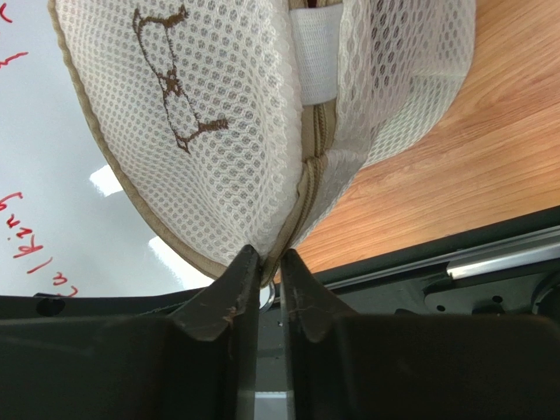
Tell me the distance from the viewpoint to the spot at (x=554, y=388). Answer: 3.1 centimeters
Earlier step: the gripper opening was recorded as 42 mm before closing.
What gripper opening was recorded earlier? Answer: The recorded gripper opening was 42 mm.
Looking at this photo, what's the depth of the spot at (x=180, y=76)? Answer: 13.6 centimeters
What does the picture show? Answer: A black gripper holds the edge of a white mesh bag with beige trim and a zipper, above a wood-grain surface and a whiteboard with red handwriting.
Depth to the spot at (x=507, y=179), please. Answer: 22.8 centimeters
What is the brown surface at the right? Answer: A wood-grain surface
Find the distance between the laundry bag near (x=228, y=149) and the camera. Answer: 13.5 centimeters
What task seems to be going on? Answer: Handling a zippered mesh bag
